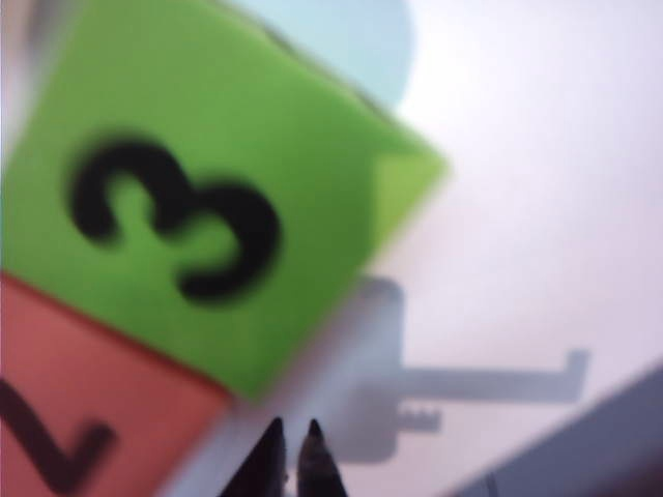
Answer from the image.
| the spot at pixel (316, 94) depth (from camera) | 5.8 cm. |
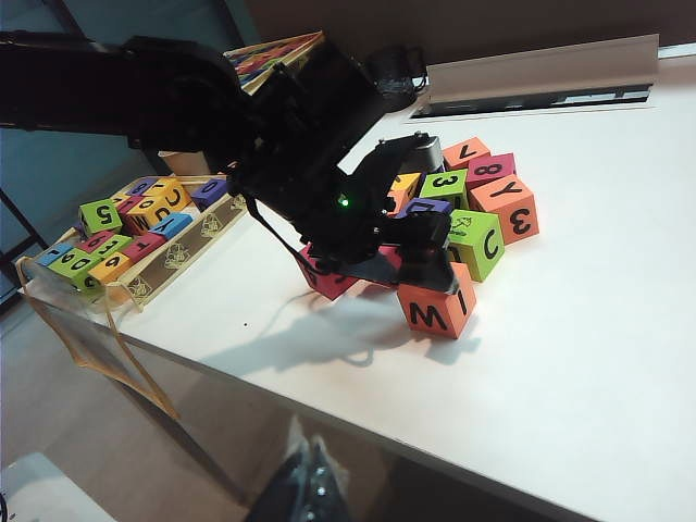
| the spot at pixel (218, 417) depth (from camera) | 151.4 cm. |
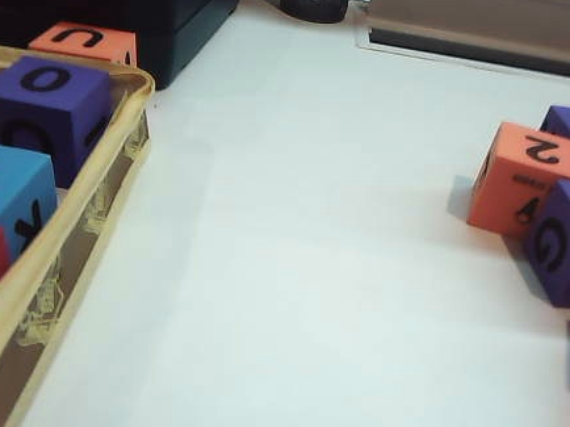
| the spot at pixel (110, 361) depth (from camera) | 25.1 cm. |
